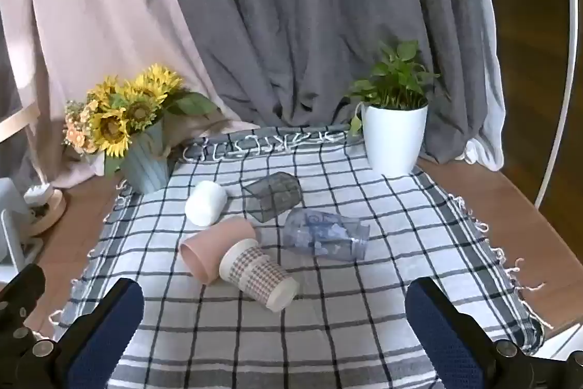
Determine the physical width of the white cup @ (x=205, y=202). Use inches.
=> It measures about 2.7 in.
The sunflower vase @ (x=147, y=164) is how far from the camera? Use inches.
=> Its depth is about 26.0 in.
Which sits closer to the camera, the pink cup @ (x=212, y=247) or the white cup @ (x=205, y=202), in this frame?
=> The pink cup is in front.
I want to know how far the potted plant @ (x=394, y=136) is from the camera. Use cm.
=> It's roughly 58.3 cm from the lens.
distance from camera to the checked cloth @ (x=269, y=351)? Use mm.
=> The camera is 356 mm from the checked cloth @ (x=269, y=351).
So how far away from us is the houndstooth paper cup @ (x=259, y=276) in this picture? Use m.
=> Depth: 0.396 m.
